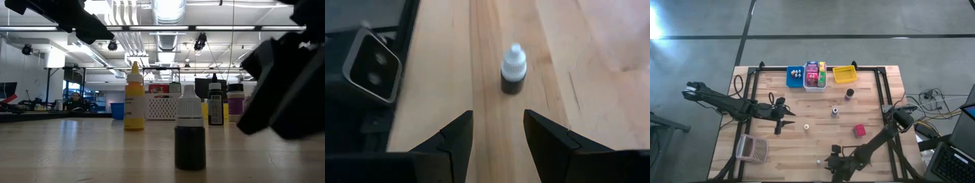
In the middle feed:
**Question:** Where do I need to move, side to side and up and down, to be pointing at the small dark white-capped bottle at (514, 75)?
**Answer:** Right 0.8 centimetres; up 2.6 centimetres

**Question:** Depth estimate for the small dark white-capped bottle at (514, 75), please.
**Answer:** ~11.3 centimetres

